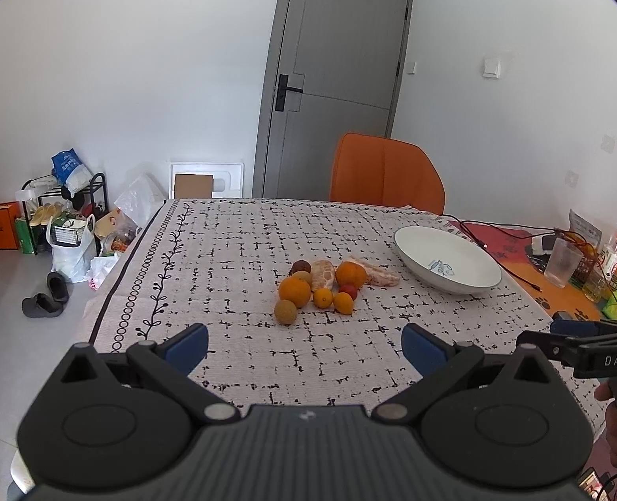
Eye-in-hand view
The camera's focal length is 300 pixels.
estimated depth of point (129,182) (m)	1.63
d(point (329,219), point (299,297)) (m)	0.30
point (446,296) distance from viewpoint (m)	0.42
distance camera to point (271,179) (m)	1.86
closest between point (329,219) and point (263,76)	point (329,219)
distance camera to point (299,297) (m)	0.34
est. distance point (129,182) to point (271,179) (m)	0.95
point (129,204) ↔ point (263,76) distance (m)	1.10
